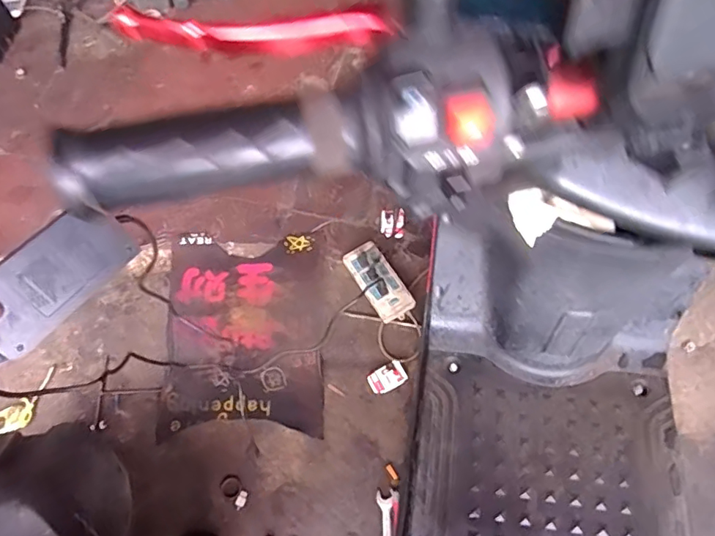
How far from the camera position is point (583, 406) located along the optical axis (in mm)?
771

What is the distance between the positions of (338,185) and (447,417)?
72.2 centimetres

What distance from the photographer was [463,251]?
0.774m

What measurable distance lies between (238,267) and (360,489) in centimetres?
58.1

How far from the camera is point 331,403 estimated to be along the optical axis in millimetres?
1166

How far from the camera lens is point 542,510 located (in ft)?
2.363

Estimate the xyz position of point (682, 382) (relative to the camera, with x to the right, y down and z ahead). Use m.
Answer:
(0.725, 0.256, 1.151)

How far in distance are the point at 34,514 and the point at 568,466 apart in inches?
30.47

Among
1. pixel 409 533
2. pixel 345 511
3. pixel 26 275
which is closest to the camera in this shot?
pixel 26 275

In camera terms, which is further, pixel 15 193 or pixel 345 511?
pixel 15 193

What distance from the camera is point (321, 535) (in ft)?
3.462

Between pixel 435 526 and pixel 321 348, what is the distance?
1.771ft

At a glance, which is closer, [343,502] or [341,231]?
[343,502]

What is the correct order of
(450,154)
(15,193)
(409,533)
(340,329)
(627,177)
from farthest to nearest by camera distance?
(15,193), (340,329), (409,533), (627,177), (450,154)

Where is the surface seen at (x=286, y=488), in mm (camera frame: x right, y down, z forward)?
(-152, 470, 1097)

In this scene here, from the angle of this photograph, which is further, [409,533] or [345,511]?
[345,511]

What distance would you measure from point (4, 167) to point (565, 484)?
5.037ft

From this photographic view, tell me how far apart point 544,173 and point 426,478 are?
542 mm

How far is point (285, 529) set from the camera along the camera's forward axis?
41.75 inches

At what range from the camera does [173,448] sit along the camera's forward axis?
1129 mm

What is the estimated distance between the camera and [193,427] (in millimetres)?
1145

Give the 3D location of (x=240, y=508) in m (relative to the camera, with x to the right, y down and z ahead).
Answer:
(-0.243, 0.501, 1.074)

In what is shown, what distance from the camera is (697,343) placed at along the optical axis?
118.1 cm
